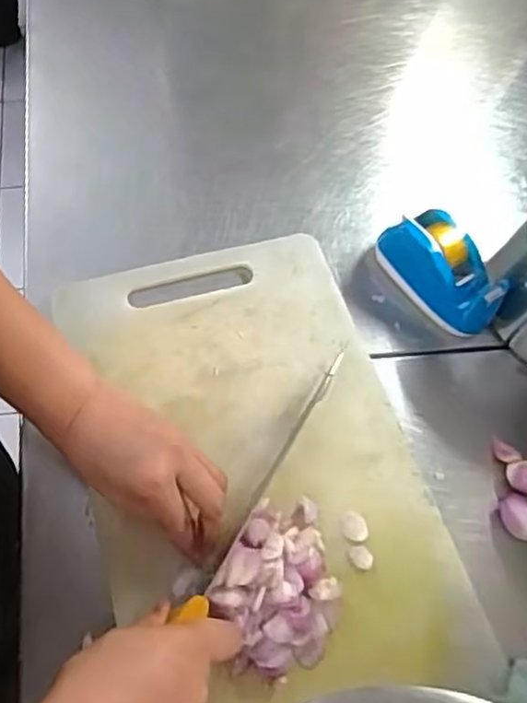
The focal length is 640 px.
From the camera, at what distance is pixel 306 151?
67.1cm

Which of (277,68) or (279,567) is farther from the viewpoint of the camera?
(277,68)

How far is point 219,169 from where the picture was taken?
2.145ft

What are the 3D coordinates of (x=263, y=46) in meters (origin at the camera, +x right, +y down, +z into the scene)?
(0.001, -0.368, 0.728)

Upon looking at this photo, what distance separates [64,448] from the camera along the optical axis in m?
0.456

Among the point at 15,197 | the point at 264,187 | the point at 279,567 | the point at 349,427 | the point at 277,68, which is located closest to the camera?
the point at 279,567

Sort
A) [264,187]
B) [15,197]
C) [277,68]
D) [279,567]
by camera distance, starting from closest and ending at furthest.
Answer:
[279,567] → [264,187] → [277,68] → [15,197]

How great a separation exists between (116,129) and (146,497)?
40.9 centimetres

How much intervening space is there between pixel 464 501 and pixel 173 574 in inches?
9.49

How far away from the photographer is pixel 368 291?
0.633m

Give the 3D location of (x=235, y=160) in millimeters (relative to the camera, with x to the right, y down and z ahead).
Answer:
(-31, -204, 658)

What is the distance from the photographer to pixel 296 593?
1.670ft

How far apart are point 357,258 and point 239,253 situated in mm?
117

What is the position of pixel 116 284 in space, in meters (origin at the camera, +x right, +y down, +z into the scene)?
(-0.138, -0.064, 0.578)

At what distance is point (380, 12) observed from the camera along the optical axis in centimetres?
76.0

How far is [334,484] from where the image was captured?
0.554 metres

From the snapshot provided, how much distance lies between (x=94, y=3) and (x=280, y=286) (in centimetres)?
46.0

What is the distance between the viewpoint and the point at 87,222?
0.622 m

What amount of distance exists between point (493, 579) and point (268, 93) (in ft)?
1.635

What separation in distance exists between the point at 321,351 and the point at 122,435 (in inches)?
8.28

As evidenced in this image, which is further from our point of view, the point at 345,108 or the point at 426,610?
the point at 345,108

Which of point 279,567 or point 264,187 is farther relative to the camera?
point 264,187

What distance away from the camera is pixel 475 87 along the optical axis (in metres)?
0.739
